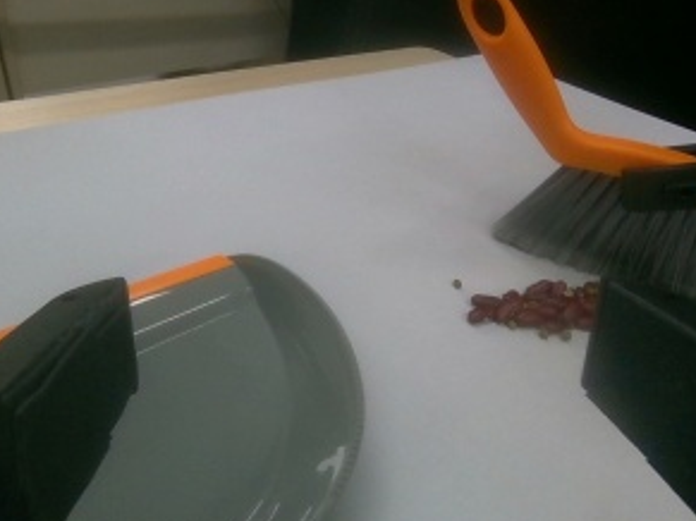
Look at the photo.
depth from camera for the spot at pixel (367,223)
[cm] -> 32 cm.
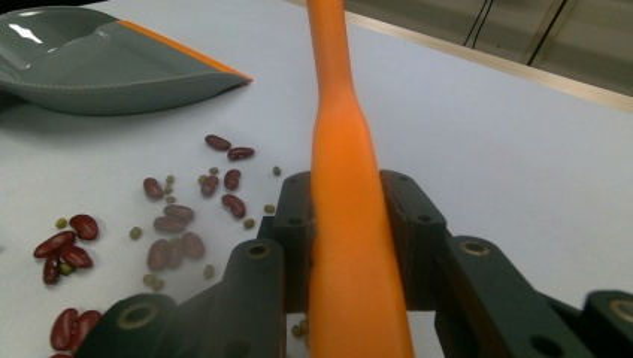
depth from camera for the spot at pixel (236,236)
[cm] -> 16 cm.
